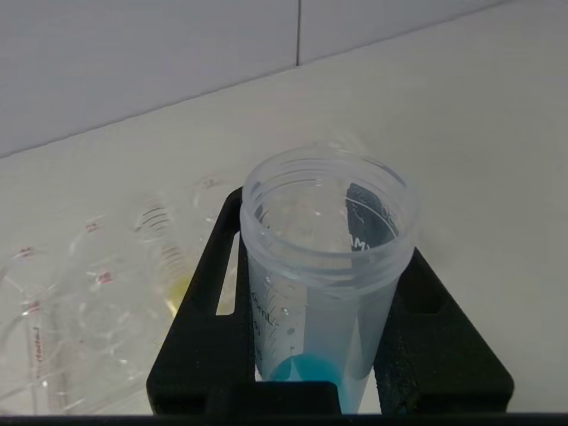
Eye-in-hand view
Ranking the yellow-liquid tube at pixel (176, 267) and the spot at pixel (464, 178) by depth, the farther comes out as the spot at pixel (464, 178).
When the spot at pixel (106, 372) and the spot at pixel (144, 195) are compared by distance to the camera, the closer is the spot at pixel (106, 372).
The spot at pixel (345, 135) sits 374 mm from the camera.
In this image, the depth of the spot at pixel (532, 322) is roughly 266 mm.
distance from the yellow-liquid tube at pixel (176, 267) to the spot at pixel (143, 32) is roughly 207 mm
